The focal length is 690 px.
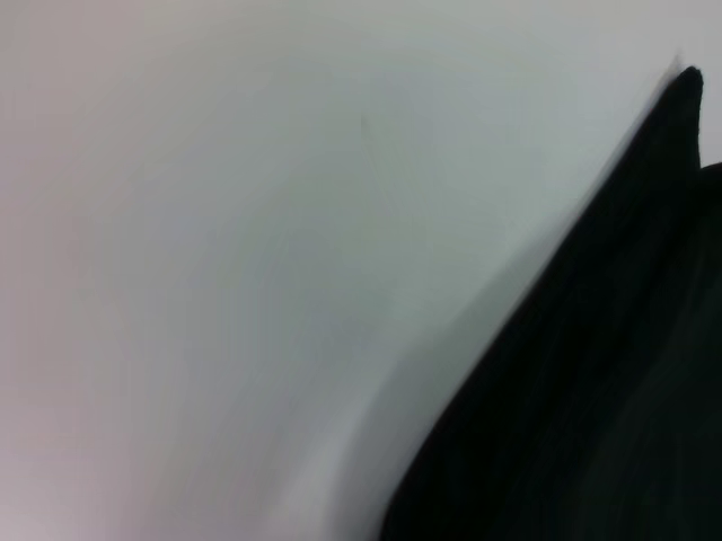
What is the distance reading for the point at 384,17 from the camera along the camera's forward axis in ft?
0.482

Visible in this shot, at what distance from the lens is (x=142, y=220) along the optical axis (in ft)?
0.369

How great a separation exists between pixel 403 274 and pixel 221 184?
0.189ft

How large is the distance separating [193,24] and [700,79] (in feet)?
0.775

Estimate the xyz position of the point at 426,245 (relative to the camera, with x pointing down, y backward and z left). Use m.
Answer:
(-0.007, -0.170, -0.018)

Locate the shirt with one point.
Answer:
(587, 384)

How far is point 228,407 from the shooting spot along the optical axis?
0.132 metres

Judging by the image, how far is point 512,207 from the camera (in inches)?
7.75

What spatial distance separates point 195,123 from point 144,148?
11mm

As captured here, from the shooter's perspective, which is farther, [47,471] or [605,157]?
[605,157]

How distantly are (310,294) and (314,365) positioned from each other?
1.6 cm

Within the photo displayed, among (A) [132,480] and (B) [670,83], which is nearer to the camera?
(A) [132,480]

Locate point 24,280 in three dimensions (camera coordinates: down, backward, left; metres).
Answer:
(0.001, -0.100, 0.048)

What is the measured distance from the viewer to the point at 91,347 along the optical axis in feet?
0.360

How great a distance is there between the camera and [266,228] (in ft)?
0.433

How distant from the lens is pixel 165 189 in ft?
0.376

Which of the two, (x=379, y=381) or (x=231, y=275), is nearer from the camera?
(x=231, y=275)

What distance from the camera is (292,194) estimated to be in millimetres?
135
